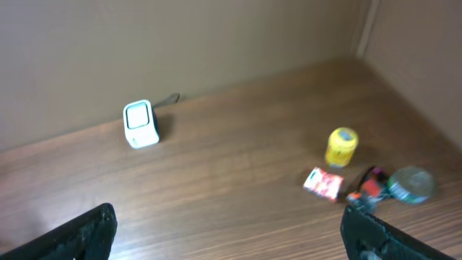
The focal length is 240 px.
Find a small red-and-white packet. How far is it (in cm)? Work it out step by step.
Location: (323, 183)
Edge pixels: (308, 177), (339, 189)
Size in pixels = √((339 - 308)² + (189 - 177)²) = 33 px
Actual size ≈ 7.1 cm
Distance from the camera = focal length · actual size / size in pixels = 240 · 7.1 / 33 = 51.6 cm
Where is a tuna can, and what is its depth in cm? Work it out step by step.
Location: (411, 184)
Edge pixels: (395, 198), (428, 172)
Size in pixels = √((428 - 395)² + (198 - 172)²) = 42 px
Actual size ≈ 8.5 cm
Distance from the camera = focal length · actual size / size in pixels = 240 · 8.5 / 42 = 48.6 cm
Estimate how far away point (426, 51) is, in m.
0.58
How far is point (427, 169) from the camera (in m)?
0.53
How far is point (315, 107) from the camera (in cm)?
71.4
